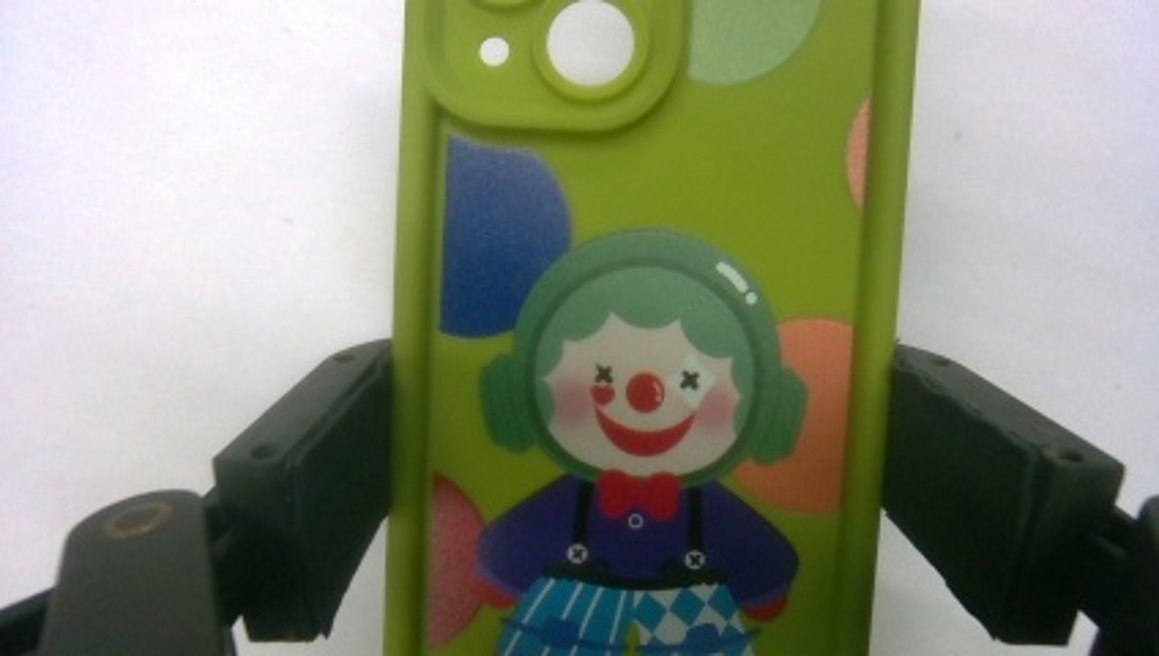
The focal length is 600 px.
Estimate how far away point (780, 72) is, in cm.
7.8
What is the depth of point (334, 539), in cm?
6.7
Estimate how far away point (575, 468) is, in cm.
8.0
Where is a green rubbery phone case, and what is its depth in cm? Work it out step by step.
Position in the image: (654, 195)
Edges: (397, 320), (892, 334)
Apparent size = √((892 - 397)² + (334 - 320)²) = 495 px
Real size ≈ 6.7 cm
Distance from the camera = focal length × real size / apparent size = 600 × 6.7 / 495 = 8.1 cm
